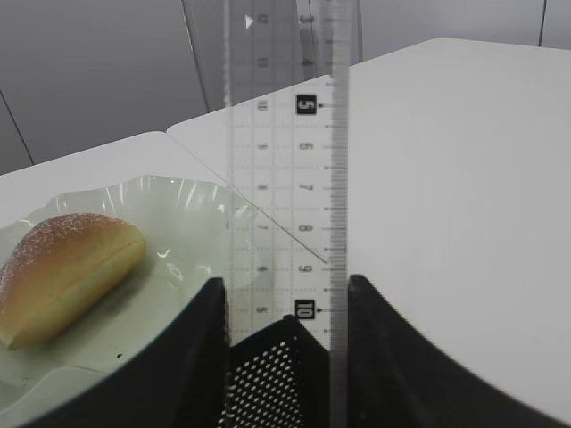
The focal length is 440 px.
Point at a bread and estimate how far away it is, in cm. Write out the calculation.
Location: (74, 256)
Edges: (25, 235), (89, 307)
Size in the image = √((89 − 25)² + (307 − 235)²) = 96 px
True size ≈ 6.4 cm
Depth = focal length × true size / size in the image = 440 × 6.4 / 96 = 29.3 cm
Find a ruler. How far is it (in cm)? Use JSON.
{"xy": [286, 134], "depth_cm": 11.1}
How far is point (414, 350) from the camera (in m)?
0.08
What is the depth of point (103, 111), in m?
1.04
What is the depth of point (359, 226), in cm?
37.5
